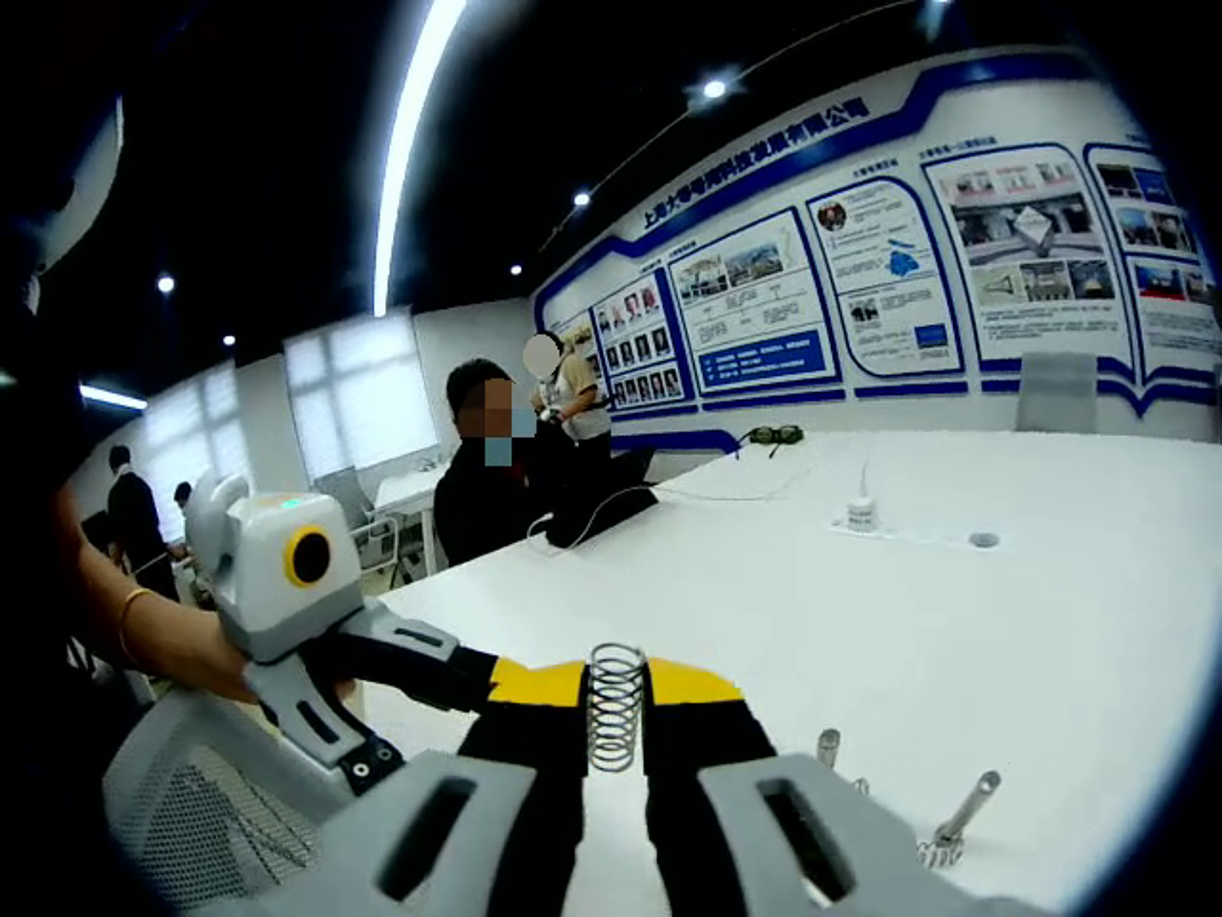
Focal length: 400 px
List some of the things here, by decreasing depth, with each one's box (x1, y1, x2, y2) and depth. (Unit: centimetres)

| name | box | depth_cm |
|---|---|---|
| blue white wall poster | [590, 273, 685, 409] | 332.2 |
| blue white wall poster | [668, 210, 838, 395] | 232.9 |
| white desk | [374, 464, 449, 577] | 187.6 |
| blue white wall poster | [808, 180, 962, 376] | 155.7 |
| green sunglasses | [739, 424, 804, 458] | 99.7 |
| black laptop | [546, 449, 659, 548] | 68.6 |

